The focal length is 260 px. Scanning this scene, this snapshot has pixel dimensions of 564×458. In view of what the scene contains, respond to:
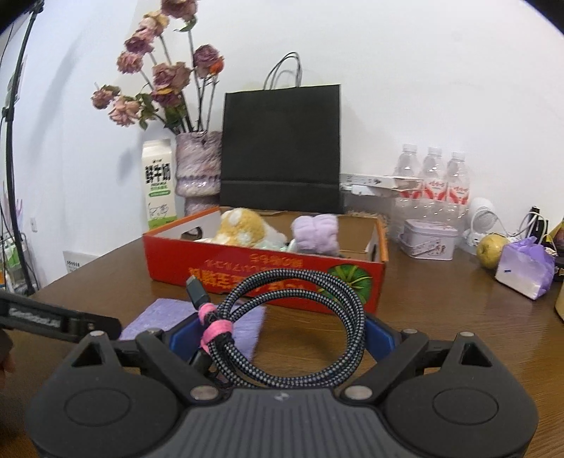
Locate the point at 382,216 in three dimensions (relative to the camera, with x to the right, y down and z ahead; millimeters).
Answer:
(198, -75, 491)

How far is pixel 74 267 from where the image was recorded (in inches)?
37.08

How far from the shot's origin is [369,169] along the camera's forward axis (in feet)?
1.841

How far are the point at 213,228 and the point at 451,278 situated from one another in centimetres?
45.2

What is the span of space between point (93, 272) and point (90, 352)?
0.420m

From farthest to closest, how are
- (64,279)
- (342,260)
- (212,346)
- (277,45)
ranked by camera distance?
(277,45) → (64,279) → (342,260) → (212,346)

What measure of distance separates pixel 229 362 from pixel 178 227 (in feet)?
1.170

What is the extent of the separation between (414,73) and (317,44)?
24.3 cm

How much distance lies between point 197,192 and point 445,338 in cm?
52.9

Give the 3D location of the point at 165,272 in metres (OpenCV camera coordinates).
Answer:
(-0.166, 0.026, 0.349)

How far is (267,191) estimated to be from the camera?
20.45 inches

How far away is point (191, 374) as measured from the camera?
0.204 ft

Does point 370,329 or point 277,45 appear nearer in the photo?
point 370,329

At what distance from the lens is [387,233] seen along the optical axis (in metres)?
0.500

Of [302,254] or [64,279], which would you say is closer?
[302,254]

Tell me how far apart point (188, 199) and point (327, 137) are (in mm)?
337

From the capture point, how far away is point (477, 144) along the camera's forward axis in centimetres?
46.1

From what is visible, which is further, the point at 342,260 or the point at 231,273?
the point at 231,273

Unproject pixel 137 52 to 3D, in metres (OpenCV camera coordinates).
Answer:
(-0.295, -0.412, 0.350)

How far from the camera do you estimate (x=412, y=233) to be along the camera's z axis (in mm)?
455

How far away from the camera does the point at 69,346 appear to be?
20.2 cm

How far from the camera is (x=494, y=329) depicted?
0.233 meters

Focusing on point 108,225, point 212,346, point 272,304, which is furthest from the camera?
point 108,225
